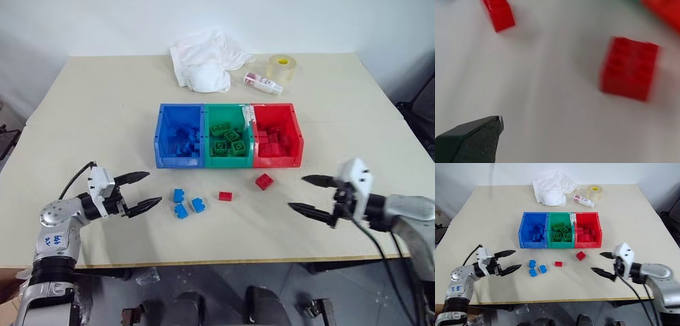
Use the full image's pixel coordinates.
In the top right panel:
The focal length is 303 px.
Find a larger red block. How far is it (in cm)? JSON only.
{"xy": [629, 68], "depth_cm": 18.5}
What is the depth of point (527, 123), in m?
0.188
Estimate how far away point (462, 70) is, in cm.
21.3
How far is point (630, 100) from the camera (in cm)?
19.5
